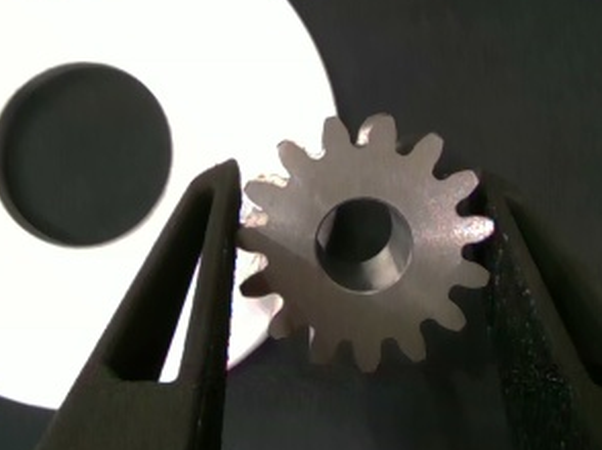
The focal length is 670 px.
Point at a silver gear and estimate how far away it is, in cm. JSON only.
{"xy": [365, 301], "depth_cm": 10.8}
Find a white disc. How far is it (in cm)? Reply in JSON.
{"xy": [164, 9], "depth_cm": 17.1}
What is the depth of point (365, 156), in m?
0.106
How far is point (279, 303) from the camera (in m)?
0.121
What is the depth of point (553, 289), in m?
0.096
